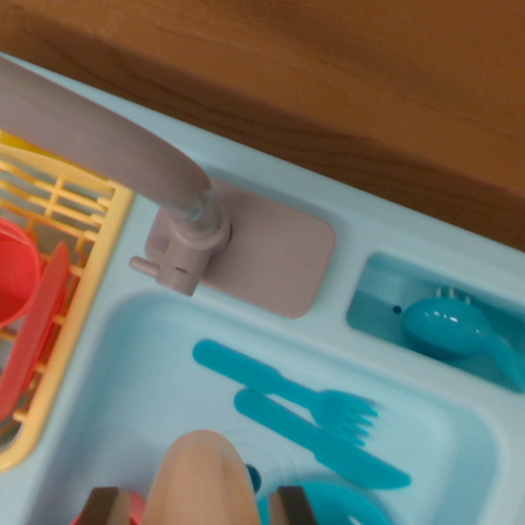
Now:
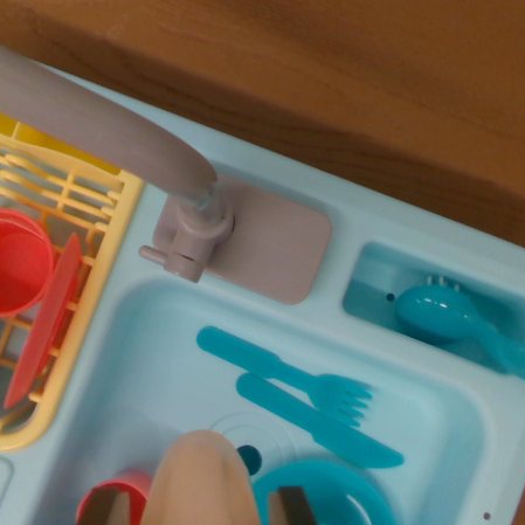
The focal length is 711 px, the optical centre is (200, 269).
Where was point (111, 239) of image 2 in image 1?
[101, 248]
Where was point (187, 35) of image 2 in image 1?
[183, 33]
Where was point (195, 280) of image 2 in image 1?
[189, 293]
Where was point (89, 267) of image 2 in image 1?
[78, 278]
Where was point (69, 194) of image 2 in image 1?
[58, 200]
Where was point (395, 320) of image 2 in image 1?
[402, 335]
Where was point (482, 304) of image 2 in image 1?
[494, 317]
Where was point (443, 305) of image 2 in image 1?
[453, 319]
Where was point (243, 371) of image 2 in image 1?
[242, 386]
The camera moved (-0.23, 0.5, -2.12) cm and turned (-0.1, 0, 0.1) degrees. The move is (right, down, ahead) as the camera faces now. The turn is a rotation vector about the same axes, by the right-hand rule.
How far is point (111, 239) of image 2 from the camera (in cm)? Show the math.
In image 1: (101, 248)
Lens distortion: small
Without the rotation = (101, 248) rotated by (0.1, 0, -0.1) degrees = (101, 247)
Parallax in x = 101 - 111 = -10 px
Pixels from centre = 101 - 200 = -99 px
Depth = (focal length · move right - pixels from centre · move ahead) / parallax = (711 · (-0.23) - (-99) · (-2.12)) / (-10) = (-163.53 - 209.88) / (-10) = -373.41 / (-10) = 37.3 cm
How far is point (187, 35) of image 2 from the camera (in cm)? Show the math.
In image 1: (183, 33)
Lens distortion: small
Without the rotation = (183, 33) rotated by (0.1, 0, -0.1) degrees = (183, 32)
Parallax in x = 183 - 187 = -4 px, too small to triangulate
Depth ≈ 48.5 cm
